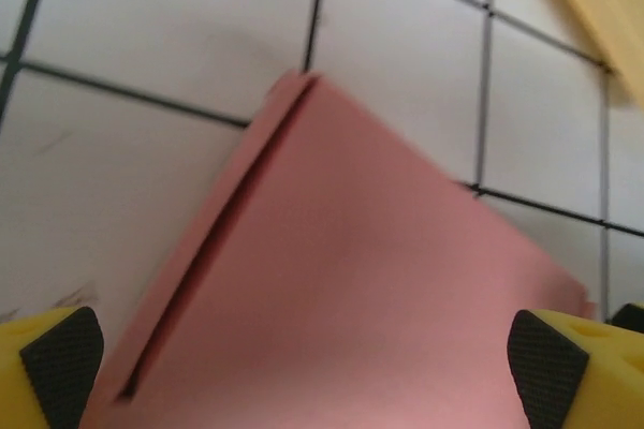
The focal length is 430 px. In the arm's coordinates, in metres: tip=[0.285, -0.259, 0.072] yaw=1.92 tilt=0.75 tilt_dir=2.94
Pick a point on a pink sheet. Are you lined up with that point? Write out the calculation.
Pink sheet: pixel (354, 279)
Going straight down, the gripper lands at: (229, 297)
Gap right in the image: about 0.049 m
Gap up in the image: about 0.006 m
Image right, in the arm's axes = (cos(yaw), sin(yaw)) = (cos(1.92), sin(1.92)) = (-0.342, 0.940)
Image up, in the arm's axes = (-sin(yaw), cos(yaw)) = (-0.940, -0.342)
Move = gap right * image right + gap up * image up = 0.049 * (-0.342, 0.940) + 0.006 * (-0.940, -0.342) = (-0.022, 0.044) m
Goal = tip + move = (0.285, -0.259) + (-0.022, 0.044) = (0.263, -0.215) m
Distance to move = sqrt((-0.022)^2 + 0.044^2) = 0.049 m
Lined up (within 0.02 m)? 0.049 >= 0.02, so no
